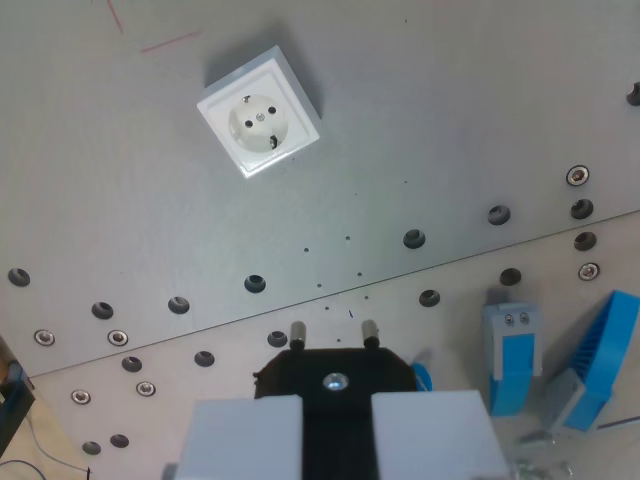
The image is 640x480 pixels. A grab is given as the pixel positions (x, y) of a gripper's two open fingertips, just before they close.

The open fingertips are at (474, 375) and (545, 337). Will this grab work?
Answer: Yes

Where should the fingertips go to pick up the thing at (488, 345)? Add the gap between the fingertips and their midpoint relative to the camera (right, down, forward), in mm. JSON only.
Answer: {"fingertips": [[474, 381], [545, 322]], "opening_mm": 83, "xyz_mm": [166, 88, 541]}

